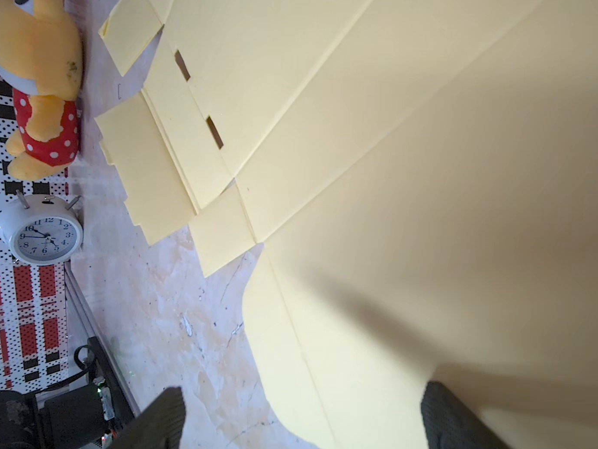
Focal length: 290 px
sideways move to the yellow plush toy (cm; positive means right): -26.6
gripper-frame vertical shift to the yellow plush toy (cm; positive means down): -13.2
